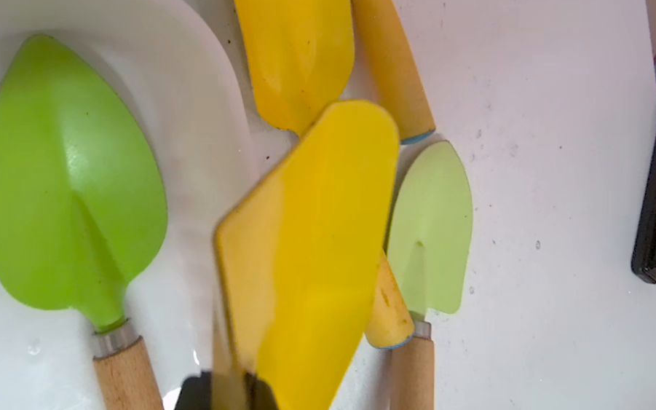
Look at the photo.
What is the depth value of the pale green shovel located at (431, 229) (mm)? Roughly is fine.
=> 329
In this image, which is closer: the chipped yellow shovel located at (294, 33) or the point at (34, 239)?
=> point at (34, 239)
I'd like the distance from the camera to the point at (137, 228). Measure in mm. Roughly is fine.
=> 203
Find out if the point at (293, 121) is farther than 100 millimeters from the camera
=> Yes
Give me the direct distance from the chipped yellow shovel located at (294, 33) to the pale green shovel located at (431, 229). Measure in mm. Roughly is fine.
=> 147
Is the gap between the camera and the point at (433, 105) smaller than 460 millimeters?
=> Yes
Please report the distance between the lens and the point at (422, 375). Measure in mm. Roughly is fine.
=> 309
